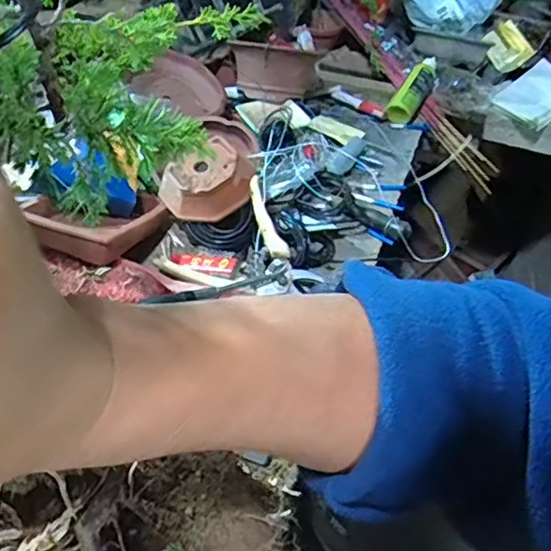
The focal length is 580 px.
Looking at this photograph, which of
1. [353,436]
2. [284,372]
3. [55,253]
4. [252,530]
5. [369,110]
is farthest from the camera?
[369,110]

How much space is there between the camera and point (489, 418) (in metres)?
0.25

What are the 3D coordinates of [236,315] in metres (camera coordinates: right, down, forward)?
(-0.015, 0.015, 0.217)

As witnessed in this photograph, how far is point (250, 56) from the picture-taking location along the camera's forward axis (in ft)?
2.54

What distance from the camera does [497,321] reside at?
0.27 meters

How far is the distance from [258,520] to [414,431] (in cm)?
10.9

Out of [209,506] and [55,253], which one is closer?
[209,506]

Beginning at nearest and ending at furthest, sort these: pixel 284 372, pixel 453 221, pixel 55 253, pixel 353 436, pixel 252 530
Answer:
pixel 284 372 → pixel 353 436 → pixel 252 530 → pixel 55 253 → pixel 453 221

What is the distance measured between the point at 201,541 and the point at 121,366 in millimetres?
151

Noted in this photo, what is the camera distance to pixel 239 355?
206mm

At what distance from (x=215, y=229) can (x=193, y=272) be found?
0.06m

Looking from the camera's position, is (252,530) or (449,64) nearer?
(252,530)

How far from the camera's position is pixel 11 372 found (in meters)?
0.13

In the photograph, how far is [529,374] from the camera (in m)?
0.25

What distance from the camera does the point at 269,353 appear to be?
214mm

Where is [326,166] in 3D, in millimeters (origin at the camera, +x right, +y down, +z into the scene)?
(62, -134, 713)

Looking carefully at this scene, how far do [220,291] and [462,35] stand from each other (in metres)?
0.63

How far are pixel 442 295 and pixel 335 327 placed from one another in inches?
2.31

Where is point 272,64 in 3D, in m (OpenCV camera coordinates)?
(-0.005, -0.280, 0.757)

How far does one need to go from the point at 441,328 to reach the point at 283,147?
0.43 meters

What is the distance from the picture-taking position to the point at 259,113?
0.75 m

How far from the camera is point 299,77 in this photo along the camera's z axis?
78.0 cm

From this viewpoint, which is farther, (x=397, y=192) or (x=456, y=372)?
(x=397, y=192)
